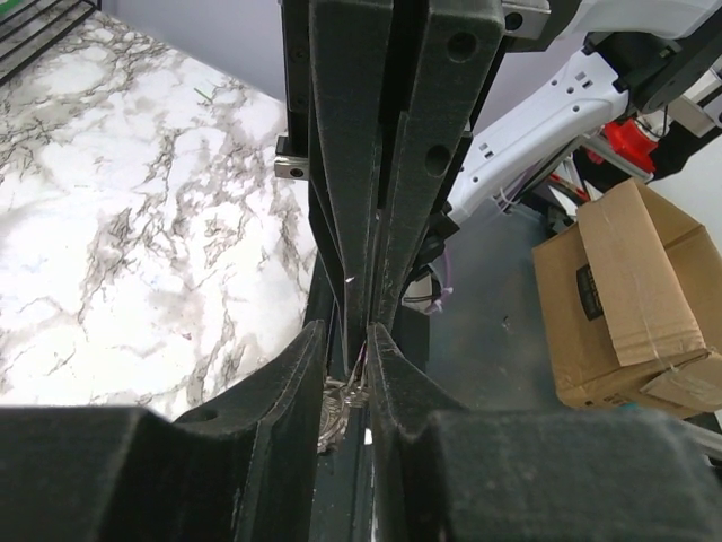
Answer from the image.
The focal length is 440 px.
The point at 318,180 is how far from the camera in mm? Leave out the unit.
172
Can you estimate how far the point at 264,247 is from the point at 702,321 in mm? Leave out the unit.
624
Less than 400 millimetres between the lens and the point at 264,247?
no
